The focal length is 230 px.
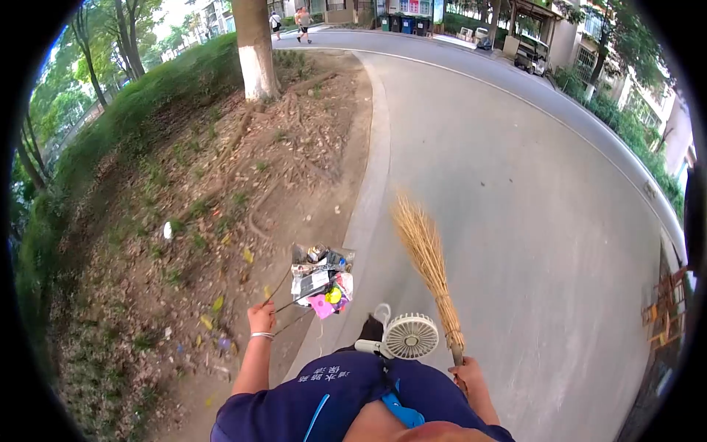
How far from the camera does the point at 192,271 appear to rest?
1.29 meters

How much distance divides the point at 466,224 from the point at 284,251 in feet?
4.77

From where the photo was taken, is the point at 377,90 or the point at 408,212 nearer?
the point at 408,212

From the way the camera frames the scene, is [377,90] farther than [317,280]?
Yes

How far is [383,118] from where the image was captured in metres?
2.50

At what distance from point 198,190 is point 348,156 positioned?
1454 mm

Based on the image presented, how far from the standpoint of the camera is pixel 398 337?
32.8 cm

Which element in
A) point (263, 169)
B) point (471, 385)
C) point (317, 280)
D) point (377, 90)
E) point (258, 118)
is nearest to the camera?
point (471, 385)

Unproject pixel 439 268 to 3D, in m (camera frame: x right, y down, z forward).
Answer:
(0.332, 0.190, 0.853)

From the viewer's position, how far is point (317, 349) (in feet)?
3.81

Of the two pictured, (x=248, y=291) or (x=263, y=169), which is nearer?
(x=248, y=291)

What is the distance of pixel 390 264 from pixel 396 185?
0.72 m

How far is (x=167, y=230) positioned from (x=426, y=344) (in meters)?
1.93

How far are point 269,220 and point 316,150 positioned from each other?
2.774 ft

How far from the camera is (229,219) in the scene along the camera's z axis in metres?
1.57

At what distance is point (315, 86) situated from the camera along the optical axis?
2.80 m

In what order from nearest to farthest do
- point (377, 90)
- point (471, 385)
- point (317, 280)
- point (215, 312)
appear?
point (471, 385)
point (317, 280)
point (215, 312)
point (377, 90)

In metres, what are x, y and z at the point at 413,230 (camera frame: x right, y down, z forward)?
(0.259, 0.043, 1.024)

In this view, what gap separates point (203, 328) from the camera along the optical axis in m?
1.14

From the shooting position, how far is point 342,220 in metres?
1.81

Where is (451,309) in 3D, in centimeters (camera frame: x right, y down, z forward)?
(32.1, 29.9, 68.5)

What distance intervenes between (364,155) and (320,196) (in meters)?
0.65

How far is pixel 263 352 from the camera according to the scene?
1.351 ft
